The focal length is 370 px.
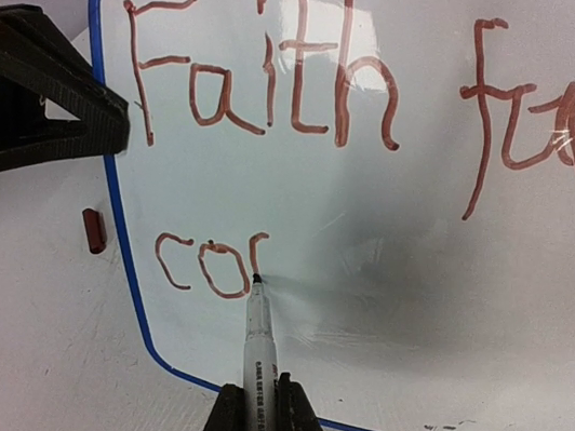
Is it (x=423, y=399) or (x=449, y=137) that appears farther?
(x=423, y=399)

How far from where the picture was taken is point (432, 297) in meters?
0.121

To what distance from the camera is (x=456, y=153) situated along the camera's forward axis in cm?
9.7

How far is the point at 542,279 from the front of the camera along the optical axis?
104 millimetres

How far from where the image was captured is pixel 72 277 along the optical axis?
264mm

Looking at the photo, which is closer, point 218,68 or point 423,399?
point 218,68

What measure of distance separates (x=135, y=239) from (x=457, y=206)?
0.418ft

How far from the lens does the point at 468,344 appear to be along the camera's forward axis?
0.411 ft

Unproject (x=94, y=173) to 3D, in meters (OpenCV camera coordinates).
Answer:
(-0.182, -0.040, 0.319)

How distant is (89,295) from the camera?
0.254 m

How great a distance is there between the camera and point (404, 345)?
0.135 metres

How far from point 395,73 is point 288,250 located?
69mm

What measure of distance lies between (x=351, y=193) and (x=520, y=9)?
7.3 cm

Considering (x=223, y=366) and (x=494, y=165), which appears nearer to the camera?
(x=494, y=165)

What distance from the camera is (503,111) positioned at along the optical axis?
0.087 meters

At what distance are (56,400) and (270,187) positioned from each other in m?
0.236

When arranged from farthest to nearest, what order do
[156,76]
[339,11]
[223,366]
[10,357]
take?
[10,357] → [223,366] → [156,76] → [339,11]

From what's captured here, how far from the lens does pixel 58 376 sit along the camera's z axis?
0.222m

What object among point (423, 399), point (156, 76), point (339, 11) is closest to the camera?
point (339, 11)

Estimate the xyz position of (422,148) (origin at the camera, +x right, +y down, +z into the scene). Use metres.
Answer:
(0.038, -0.019, 0.100)

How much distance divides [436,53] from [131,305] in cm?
24.6

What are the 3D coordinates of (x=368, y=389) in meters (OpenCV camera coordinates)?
(0.037, 0.077, 0.152)

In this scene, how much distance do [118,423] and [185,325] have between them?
0.365 ft
